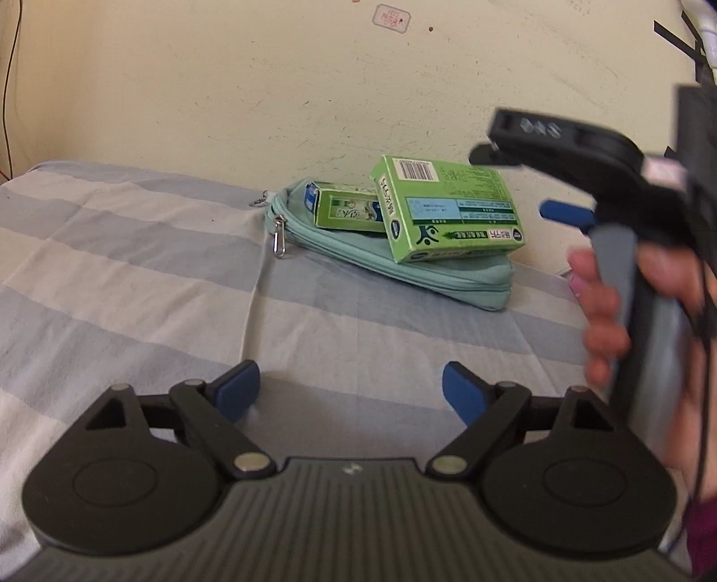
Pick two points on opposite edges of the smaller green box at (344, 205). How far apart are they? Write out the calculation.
Real size ≈ 3.3 cm
Opposite edges: (343, 230), (346, 186)
Size in the image = √((346 - 343)² + (230 - 186)²) = 44 px
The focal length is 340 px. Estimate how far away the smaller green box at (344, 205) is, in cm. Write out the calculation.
Depth = focal length × real size / size in the image = 340 × 3.3 / 44 = 25.5 cm
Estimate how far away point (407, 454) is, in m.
0.140
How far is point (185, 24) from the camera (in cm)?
22.5
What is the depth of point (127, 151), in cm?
30.3
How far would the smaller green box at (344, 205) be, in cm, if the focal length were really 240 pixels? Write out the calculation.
Depth = focal length × real size / size in the image = 240 × 3.3 / 44 = 18.0 cm
